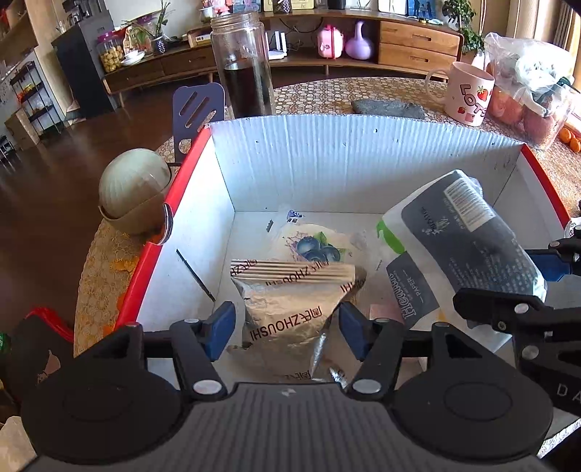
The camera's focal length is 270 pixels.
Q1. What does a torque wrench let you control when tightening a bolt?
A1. It lets you control how much turning force is applied to the bolt.

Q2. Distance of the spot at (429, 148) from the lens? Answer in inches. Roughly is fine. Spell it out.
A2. Seven inches

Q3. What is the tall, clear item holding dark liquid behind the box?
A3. A glass jar

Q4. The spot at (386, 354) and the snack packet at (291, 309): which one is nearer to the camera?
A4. The spot at (386, 354)

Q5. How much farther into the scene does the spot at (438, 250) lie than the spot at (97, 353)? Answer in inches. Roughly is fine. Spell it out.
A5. Three inches

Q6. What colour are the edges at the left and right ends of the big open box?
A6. Red

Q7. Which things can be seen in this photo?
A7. A black gripper, an open box holding several packets, a jar of dark liquid, a pink mug, a clear plastic bag of round produce, and a wooden cabinet with potted plants.

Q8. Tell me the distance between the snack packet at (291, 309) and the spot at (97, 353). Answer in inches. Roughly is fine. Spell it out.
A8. Four inches

